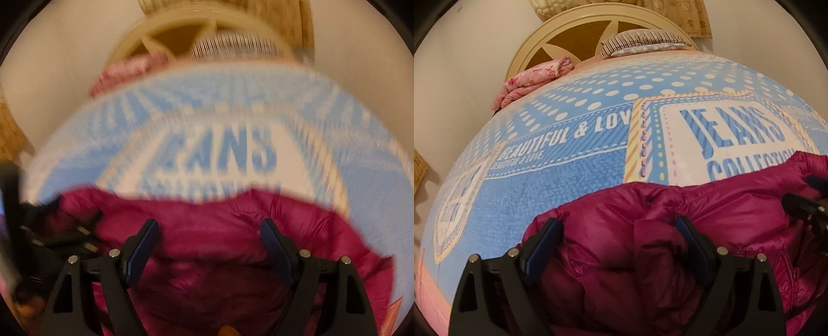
Input: Give me the range from the camera to the folded pink floral quilt seen at x=530, y=80.
Output: roughly 68.8 centimeters
Input: From where this photo was taken, how far away is the magenta puffer jacket seen at x=646, y=232?
Output: roughly 8.9 centimeters
Input: From the folded pink floral quilt seen at x=530, y=80, how far is the magenta puffer jacket seen at x=646, y=232?
Output: roughly 97.6 centimeters
Input: Depth to the blue printed blanket seen at x=543, y=167, please.
Output: roughly 20.3 centimeters
Input: Is the surface at x=661, y=144 more in the foreground than the striped pillow seen at x=641, y=41? Reply YES or NO.
Output: YES
Input: Farther one, the surface at x=599, y=85 or the surface at x=590, y=130?
Output: the surface at x=599, y=85
